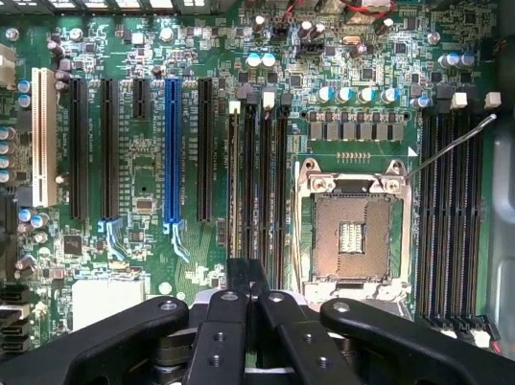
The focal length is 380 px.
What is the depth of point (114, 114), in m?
0.24
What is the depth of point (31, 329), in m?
0.25
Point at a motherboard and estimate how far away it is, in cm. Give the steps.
Pixel: (173, 146)
Edge pixels: (0, 171), (491, 149)
Size in pixels = sqrt((491 - 0)^2 + (171 - 149)^2) = 491 px
Actual size ≈ 31.6 cm
Depth = focal length * actual size / size in pixels = 380 * 31.6 / 491 = 24.5 cm
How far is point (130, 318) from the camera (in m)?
0.10
